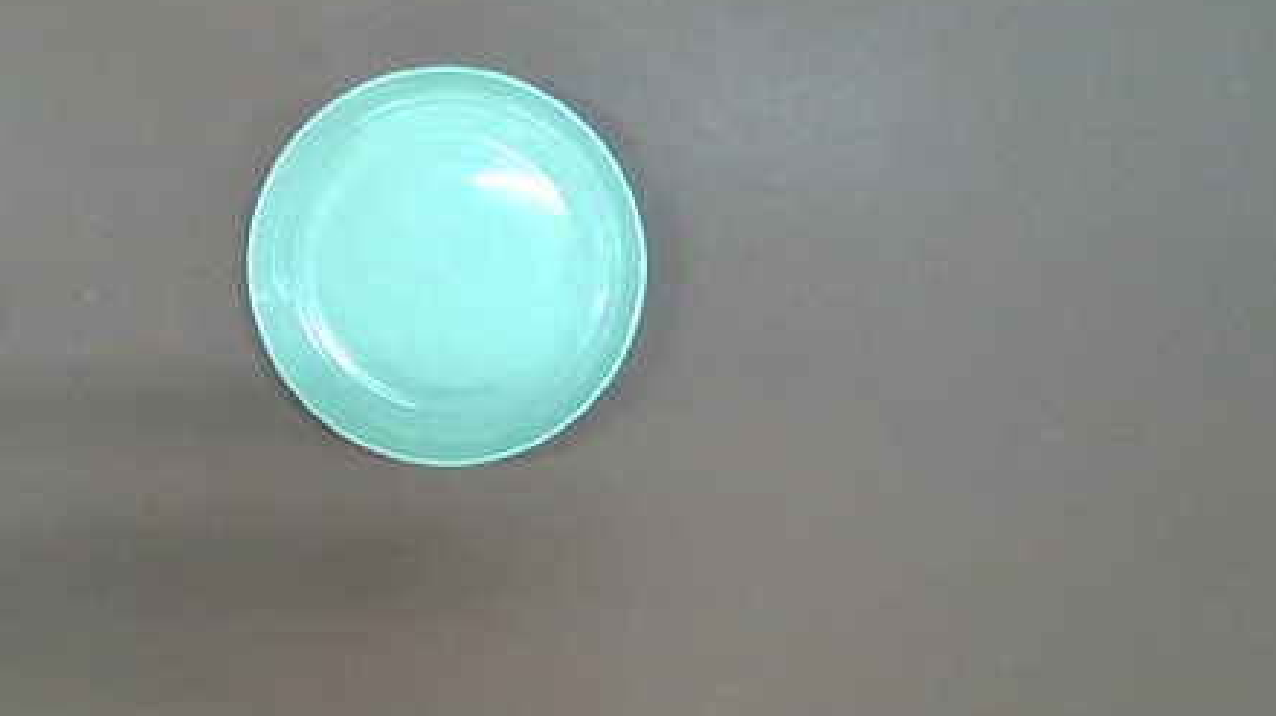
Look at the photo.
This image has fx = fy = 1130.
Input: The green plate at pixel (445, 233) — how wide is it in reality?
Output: 19.7 cm
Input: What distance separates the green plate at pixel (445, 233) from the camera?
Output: 57.8 cm
